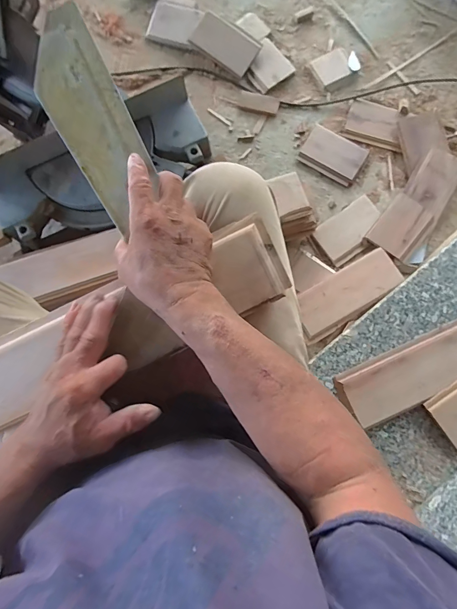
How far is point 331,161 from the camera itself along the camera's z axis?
800 millimetres

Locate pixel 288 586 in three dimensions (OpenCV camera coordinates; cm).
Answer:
(3.3, 15.6, 19.7)

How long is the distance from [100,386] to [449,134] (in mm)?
908

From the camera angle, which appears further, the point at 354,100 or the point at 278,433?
the point at 354,100

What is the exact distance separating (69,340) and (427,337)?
55.9cm

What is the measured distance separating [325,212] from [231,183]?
45.1 cm

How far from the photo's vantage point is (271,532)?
0.798ft

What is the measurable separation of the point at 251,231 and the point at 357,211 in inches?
19.27

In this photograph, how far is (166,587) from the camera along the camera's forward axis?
0.208 m

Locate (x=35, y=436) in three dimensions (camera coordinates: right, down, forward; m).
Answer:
(-0.187, 0.128, 0.344)

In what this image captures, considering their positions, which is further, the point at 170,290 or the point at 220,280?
the point at 220,280

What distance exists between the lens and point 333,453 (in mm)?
284

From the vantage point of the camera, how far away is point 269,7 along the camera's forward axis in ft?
2.894

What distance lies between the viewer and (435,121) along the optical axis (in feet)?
2.605

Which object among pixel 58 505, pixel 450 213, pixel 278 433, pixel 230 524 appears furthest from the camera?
pixel 450 213

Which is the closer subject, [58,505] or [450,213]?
[58,505]

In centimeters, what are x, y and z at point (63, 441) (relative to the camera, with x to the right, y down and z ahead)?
(-15.6, 13.0, 33.6)

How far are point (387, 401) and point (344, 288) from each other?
0.238 metres

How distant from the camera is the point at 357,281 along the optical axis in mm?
726

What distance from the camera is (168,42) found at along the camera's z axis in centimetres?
86.2

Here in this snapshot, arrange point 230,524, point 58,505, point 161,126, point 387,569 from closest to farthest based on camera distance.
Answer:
point 387,569 → point 230,524 → point 58,505 → point 161,126

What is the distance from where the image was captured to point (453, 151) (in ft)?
2.653

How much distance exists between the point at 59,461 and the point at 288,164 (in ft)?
2.386
